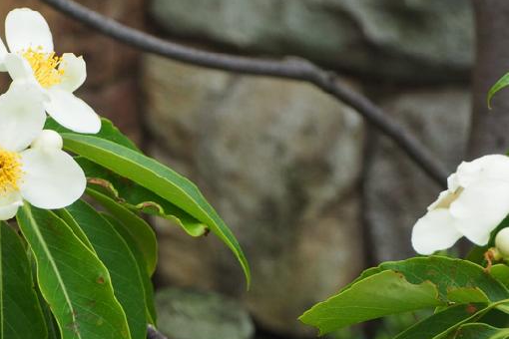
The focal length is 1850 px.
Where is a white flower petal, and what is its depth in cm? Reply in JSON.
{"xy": [18, 116], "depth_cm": 72.8}
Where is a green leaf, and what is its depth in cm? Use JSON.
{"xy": [10, 338], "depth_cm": 76.9}
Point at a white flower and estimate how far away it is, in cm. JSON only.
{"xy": [0, 160], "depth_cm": 72.3}
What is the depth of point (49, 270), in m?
0.739
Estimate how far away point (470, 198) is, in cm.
68.9
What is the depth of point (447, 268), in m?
0.686
